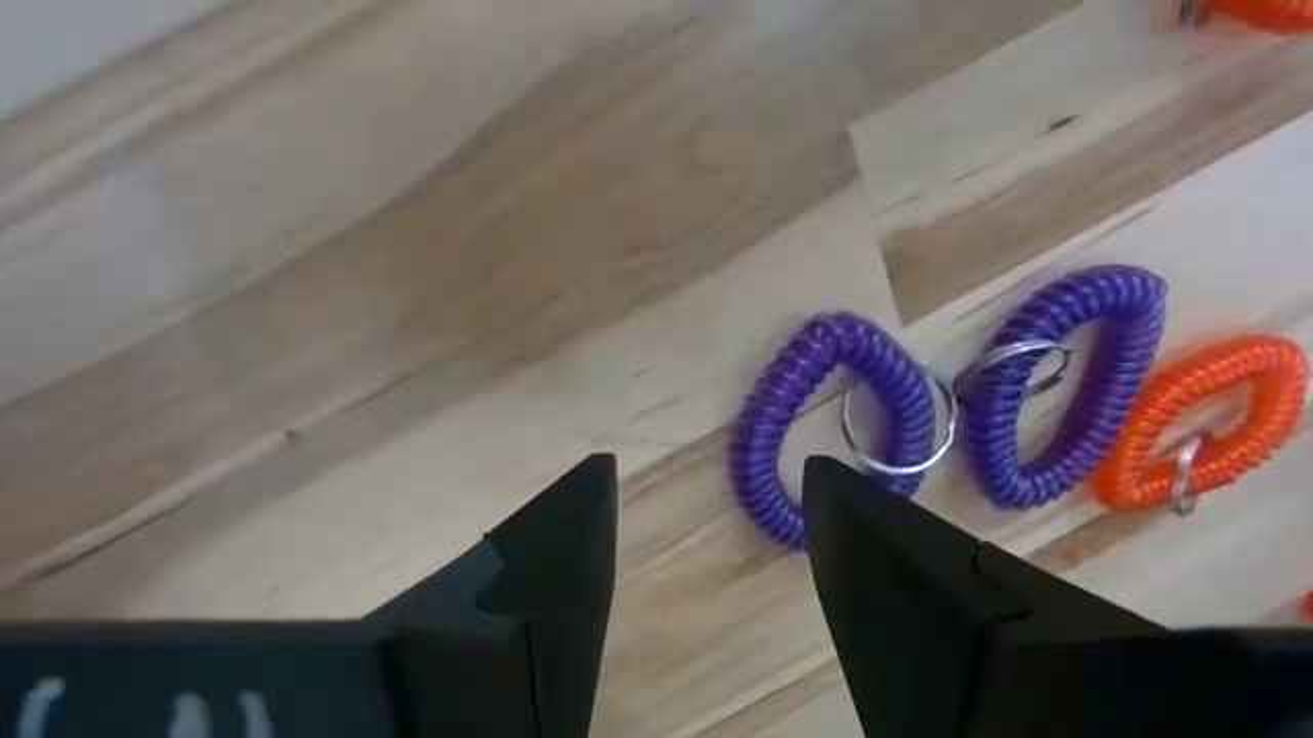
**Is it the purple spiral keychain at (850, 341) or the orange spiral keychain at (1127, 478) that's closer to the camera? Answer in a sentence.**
From the camera's viewpoint, the closer of the purple spiral keychain at (850, 341) and the orange spiral keychain at (1127, 478) is the purple spiral keychain.

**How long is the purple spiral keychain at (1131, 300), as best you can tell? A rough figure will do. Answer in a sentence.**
End to end, the purple spiral keychain at (1131, 300) spans about 60 millimeters.

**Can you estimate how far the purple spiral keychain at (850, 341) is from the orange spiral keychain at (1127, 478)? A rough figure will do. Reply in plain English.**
Straight-line distance, the orange spiral keychain at (1127, 478) to the purple spiral keychain at (850, 341): 99 millimeters.

